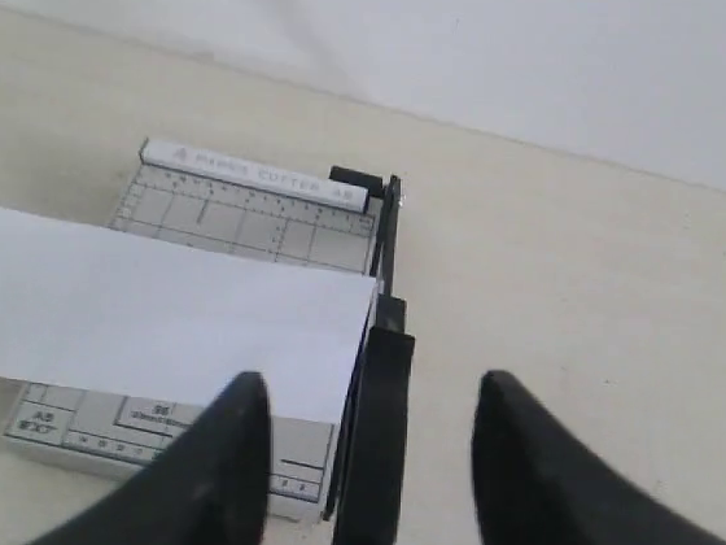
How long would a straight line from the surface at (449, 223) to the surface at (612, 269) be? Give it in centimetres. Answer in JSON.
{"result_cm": 13}
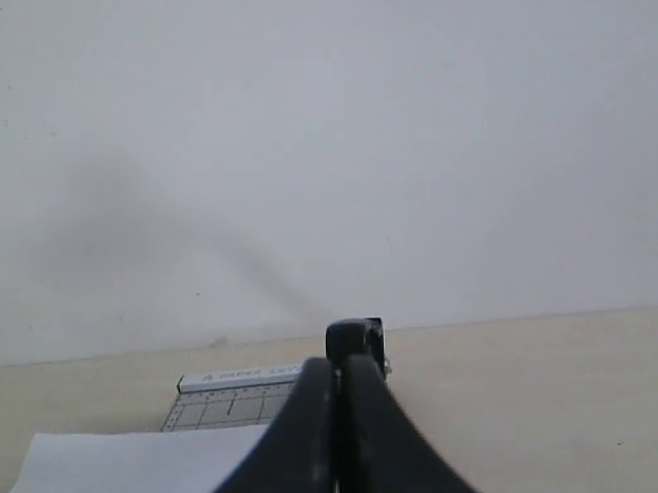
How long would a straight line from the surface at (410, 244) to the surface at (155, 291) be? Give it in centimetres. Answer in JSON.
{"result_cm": 29}
